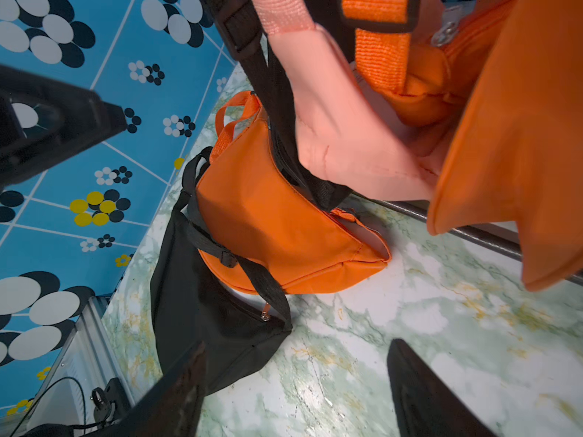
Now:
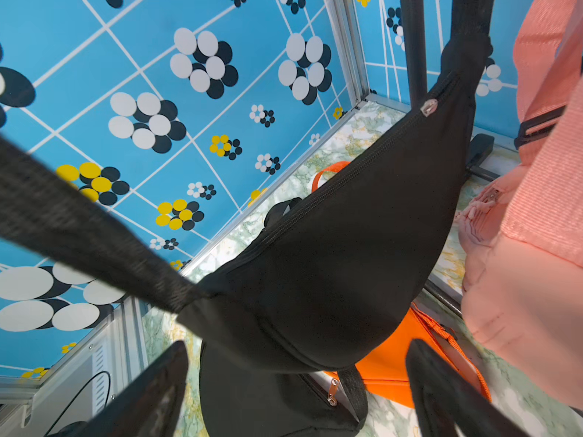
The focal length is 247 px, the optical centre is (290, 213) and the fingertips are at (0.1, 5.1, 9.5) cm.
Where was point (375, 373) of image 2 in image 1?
[290, 276]
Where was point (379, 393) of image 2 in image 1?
[300, 292]
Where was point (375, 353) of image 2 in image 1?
[285, 257]
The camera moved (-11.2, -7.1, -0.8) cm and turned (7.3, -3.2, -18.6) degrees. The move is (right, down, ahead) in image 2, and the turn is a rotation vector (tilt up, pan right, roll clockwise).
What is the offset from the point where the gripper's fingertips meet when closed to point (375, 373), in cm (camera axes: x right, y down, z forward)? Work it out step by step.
Match in image 1: (290, 276)
Lens distortion: small
Without the rotation = (290, 276) rotated by (-7.3, 3.2, 18.6) degrees = (278, 309)
Parallax in x = 278 - 375 = -97 px
Pixels from centre = 278 - 290 = -12 px
Depth = (focal length * move right - pixels from centre * move ahead) / parallax = (247 * (-11.2) - (-12) * (-0.8)) / (-97) = (-2766.4 - 9.6) / (-97) = -2776 / (-97) = 28.6 cm
Right of the camera ≈ 9.8 cm
Down from the camera ≈ 17.3 cm
From the fingertips = (right, down, depth) - fingertips = (9.8, 17.3, 28.6) - (0.1, 5.1, 9.5) = (9.7, 12.2, 19.1) cm
Would closing now pinch that exact spot? no
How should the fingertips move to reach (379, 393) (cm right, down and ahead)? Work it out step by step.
Match in image 1: (300, 292)
Lens distortion: small
Without the rotation = (300, 292) rotated by (-7.3, 3.2, 18.6) degrees = (282, 329)
Parallax in x = 282 - 379 = -97 px
Pixels from centre = 282 - 290 = -8 px
Depth = (focal length * move right - pixels from centre * move ahead) / parallax = (247 * (-11.2) - (-8) * (-0.8)) / (-97) = (-2766.4 - 6.4) / (-97) = -2772.8 / (-97) = 28.6 cm
Right of the camera ≈ 10.3 cm
Down from the camera ≈ 19.5 cm
From the fingertips = (right, down, depth) - fingertips = (10.3, 19.5, 28.6) - (0.1, 5.1, 9.5) = (10.2, 14.4, 19.1) cm
Would closing now pinch that exact spot? no
